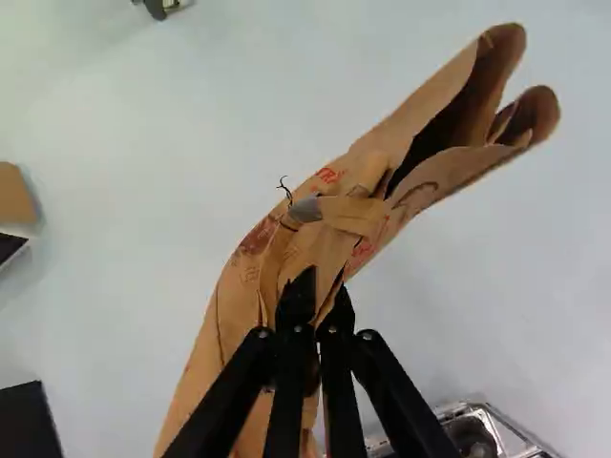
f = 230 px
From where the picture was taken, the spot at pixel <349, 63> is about 1.031 m away.
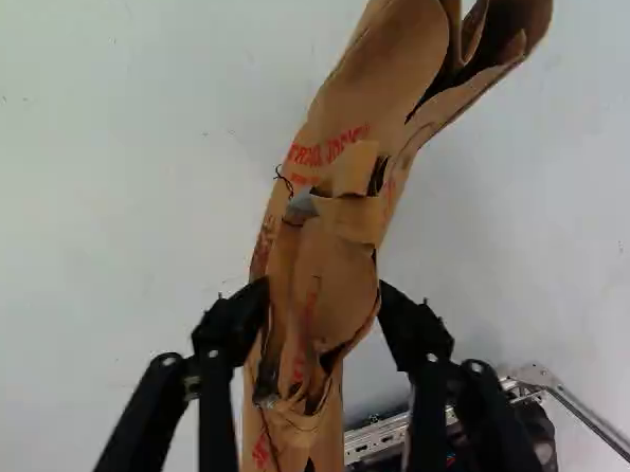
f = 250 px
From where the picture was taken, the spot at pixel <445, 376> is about 0.112 m away.
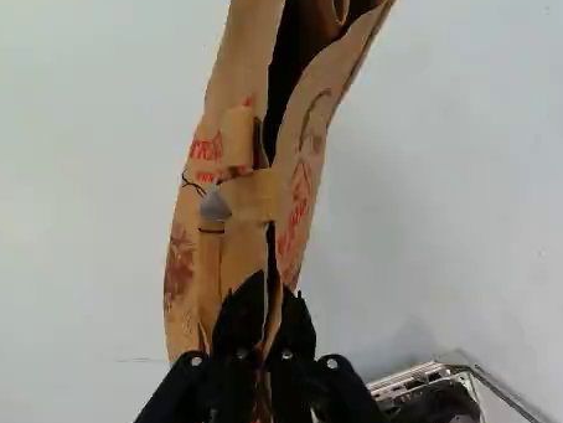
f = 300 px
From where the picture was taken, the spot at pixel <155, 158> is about 0.625 m away.
